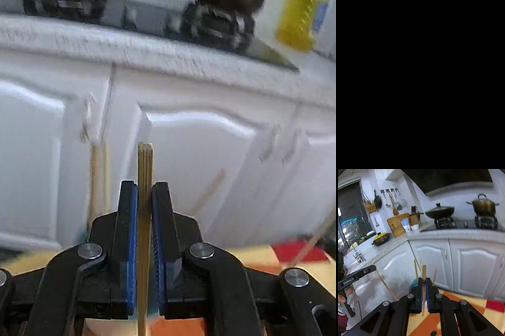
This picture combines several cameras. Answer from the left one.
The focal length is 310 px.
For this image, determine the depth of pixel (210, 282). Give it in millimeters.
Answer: 75
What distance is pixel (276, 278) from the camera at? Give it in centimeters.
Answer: 7.8
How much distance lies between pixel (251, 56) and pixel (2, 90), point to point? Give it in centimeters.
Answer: 57.4
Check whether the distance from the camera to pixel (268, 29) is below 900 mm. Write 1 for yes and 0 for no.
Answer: 0
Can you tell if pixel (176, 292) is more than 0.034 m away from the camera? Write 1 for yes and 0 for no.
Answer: 1
